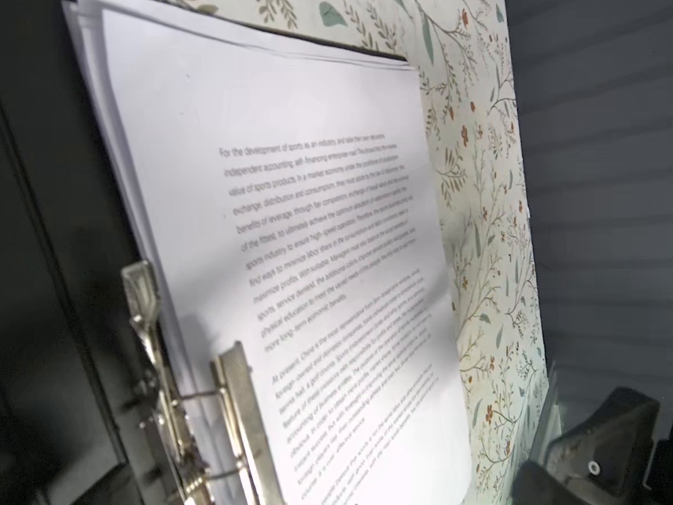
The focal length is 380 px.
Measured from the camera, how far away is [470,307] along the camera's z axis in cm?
34.7

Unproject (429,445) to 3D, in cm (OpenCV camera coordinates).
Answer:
(6.5, 12.8, 26.6)

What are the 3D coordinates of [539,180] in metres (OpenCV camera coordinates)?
(0.303, -0.100, 0.586)

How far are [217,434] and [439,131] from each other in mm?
263

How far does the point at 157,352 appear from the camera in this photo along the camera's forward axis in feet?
0.38

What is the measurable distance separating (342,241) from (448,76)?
207 millimetres

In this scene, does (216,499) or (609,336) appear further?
(609,336)

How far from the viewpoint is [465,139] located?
13.95 inches

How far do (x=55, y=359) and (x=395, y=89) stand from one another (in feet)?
0.74

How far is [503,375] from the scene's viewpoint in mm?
414

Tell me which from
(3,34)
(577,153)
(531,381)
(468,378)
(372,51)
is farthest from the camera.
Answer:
(577,153)

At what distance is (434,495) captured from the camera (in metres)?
0.27

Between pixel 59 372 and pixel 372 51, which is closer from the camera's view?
pixel 59 372

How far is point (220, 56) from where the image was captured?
0.477ft

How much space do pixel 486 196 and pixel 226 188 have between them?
31.9 cm

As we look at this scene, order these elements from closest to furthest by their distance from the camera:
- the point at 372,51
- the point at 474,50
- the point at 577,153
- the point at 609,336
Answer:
the point at 372,51 < the point at 474,50 < the point at 577,153 < the point at 609,336

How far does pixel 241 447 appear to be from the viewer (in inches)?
5.11

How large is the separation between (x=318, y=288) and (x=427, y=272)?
11.8 centimetres

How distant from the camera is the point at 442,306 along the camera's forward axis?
293 millimetres

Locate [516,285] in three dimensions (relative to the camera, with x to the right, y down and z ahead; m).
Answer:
(0.221, 0.039, 0.475)

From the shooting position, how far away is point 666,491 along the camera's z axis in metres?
0.20

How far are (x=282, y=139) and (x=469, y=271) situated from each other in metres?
0.24

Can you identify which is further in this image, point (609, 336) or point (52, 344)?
point (609, 336)
